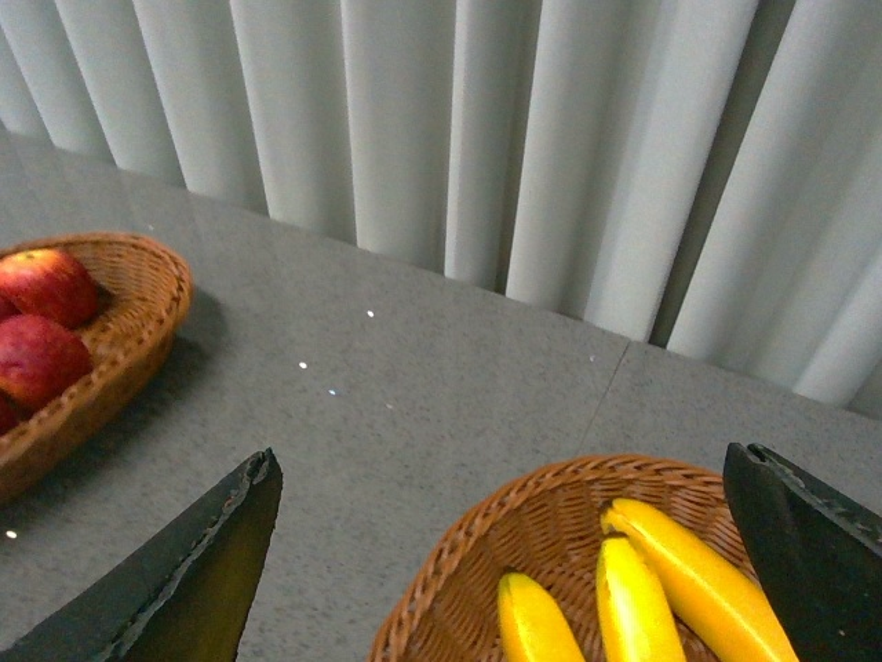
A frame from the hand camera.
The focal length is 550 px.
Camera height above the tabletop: 34.0 cm
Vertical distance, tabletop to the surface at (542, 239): 7.3 cm
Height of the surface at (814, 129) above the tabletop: 21.9 cm
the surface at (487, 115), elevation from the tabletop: 18.0 cm
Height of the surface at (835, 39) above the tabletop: 27.5 cm
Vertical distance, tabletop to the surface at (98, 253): 5.0 cm
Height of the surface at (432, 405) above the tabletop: 0.0 cm
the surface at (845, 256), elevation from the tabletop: 12.5 cm
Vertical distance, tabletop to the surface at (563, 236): 7.7 cm
